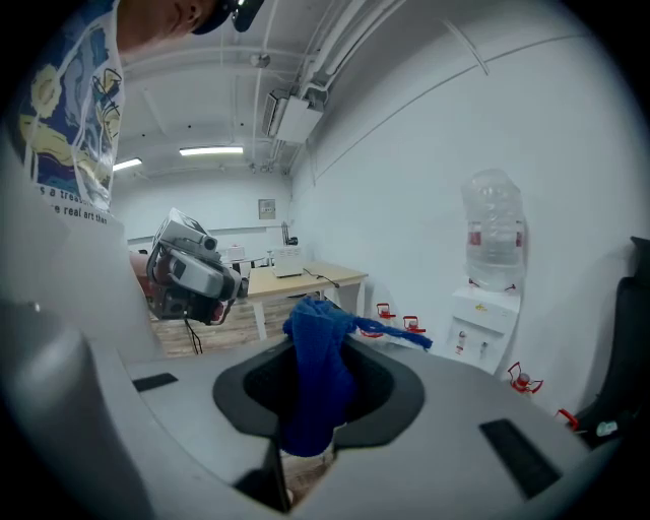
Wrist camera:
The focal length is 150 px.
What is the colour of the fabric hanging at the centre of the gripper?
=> The fabric is blue.
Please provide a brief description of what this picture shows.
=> A wide-angle view from a gripper shows a piece of fabric at its jaws in a white-walled room, with a person, a second gripper device, a table and a water dispenser also in view.
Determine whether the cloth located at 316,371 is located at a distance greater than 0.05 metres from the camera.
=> Yes
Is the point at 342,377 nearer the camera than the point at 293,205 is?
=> Yes
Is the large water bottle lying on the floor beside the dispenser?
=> No, the large water bottle is mounted on top of the dispenser.
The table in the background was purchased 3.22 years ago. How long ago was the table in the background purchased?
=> 3.22 years ago
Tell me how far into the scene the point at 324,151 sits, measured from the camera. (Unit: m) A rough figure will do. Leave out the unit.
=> 2.2
